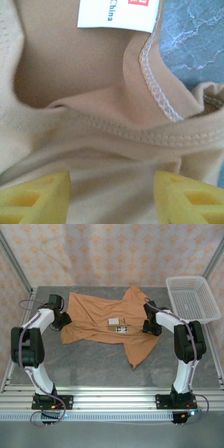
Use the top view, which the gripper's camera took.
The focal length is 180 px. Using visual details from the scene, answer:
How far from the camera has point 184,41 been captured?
0.283 ft

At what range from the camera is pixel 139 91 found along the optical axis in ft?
0.272

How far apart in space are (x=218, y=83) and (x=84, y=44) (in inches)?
2.72

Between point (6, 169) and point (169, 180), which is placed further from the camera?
point (6, 169)

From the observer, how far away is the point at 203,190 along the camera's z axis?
0.232 feet

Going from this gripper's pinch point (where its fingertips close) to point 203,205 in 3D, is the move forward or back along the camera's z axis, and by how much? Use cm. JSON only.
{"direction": "back", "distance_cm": 3.4}

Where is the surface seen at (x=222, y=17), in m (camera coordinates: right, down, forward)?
(0.051, -0.044, 0.083)

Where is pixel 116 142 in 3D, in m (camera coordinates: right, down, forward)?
(0.003, 0.016, 0.096)

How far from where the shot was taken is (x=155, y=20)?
0.265 ft

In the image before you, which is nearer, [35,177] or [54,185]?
[54,185]

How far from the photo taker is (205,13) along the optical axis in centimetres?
8.3

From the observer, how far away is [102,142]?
3.85 inches

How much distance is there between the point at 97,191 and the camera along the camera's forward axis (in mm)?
107

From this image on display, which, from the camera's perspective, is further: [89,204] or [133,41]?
[89,204]

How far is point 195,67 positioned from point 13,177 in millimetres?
119

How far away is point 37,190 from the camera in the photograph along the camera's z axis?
0.233ft

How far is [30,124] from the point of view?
92mm

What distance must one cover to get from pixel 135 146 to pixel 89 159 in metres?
0.027

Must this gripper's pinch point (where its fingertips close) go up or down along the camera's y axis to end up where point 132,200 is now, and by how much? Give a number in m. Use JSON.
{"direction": "down", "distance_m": 0.018}

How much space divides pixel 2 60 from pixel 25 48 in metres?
0.013

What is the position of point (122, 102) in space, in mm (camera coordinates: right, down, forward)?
(5, -5, 89)

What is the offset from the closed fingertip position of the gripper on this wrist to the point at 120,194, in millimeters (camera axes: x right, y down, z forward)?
(5, 14, 14)

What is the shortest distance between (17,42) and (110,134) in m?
0.064

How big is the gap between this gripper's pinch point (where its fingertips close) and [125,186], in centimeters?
1.7

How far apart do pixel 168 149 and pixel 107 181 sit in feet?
0.131
